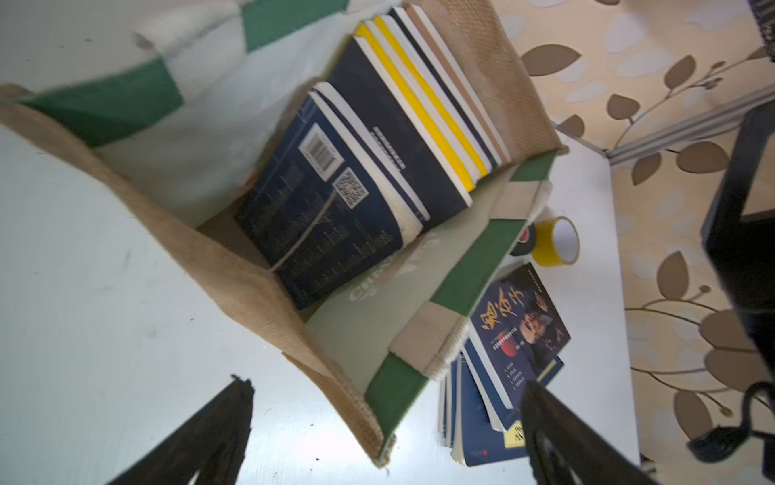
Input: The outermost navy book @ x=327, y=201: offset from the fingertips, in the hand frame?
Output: left 0.050 m; up 0.012 m; forward 0.159 m
